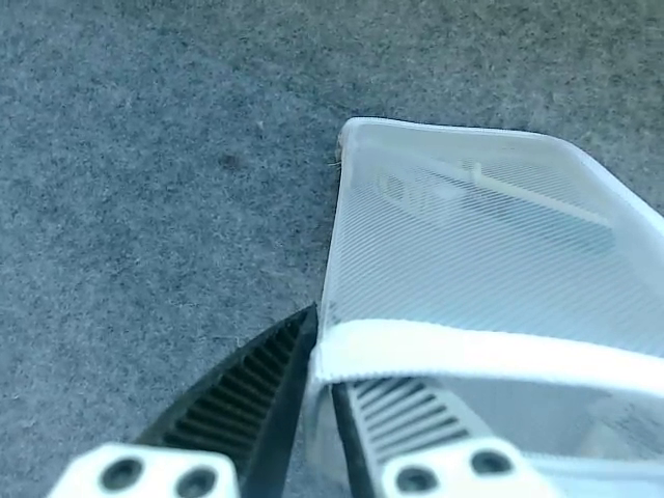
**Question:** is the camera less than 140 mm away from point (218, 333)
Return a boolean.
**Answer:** false

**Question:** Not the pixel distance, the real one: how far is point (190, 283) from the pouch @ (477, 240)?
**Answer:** around 163 mm

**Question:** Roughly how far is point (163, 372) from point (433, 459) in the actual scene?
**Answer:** around 226 mm

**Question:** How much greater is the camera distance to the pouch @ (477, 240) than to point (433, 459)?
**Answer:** around 170 mm

